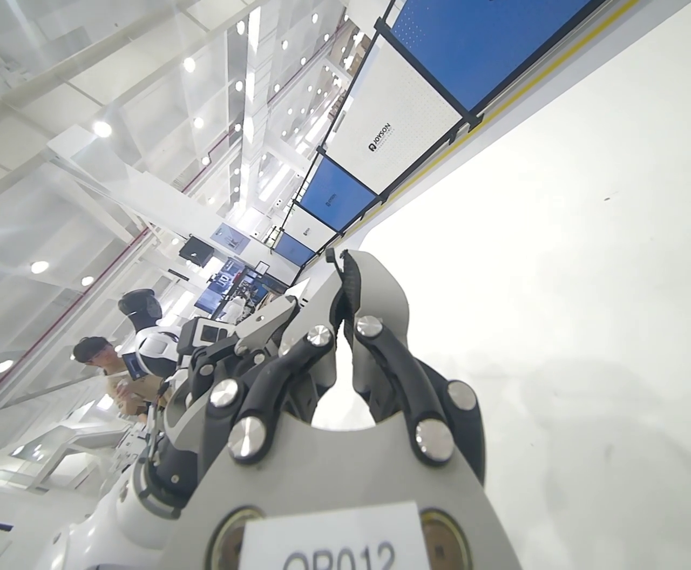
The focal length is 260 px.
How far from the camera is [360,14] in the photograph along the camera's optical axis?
15.426 ft

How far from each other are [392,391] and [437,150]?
2.744 m

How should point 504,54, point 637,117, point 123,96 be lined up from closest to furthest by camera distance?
point 637,117, point 504,54, point 123,96

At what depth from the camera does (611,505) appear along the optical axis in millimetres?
112

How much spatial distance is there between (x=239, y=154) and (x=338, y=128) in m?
4.046

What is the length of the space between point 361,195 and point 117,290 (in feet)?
16.761

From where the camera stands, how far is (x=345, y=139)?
271.6 centimetres

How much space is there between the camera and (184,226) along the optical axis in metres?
3.858

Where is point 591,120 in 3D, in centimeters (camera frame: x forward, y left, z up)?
(24.8, -24.6, 15.6)

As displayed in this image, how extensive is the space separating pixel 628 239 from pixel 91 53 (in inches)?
200.64

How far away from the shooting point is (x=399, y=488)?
53mm

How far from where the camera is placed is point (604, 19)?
126.1 cm

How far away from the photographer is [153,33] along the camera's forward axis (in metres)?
3.226

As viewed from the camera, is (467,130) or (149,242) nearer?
(467,130)

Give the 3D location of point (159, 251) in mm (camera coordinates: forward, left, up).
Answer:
(4974, 3950, 446)

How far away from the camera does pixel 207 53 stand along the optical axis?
3883 millimetres
